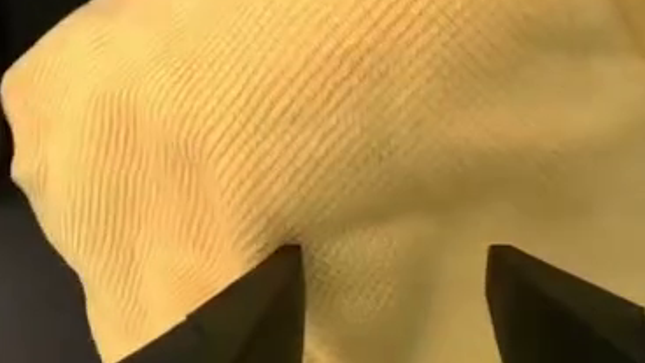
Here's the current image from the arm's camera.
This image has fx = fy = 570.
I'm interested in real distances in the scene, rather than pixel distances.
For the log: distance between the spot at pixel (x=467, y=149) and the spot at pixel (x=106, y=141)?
7.5 centimeters
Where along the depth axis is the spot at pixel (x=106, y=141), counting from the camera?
12.2 centimeters
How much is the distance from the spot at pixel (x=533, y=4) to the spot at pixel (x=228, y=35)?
5.7 centimeters
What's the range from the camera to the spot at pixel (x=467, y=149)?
10.6 centimeters
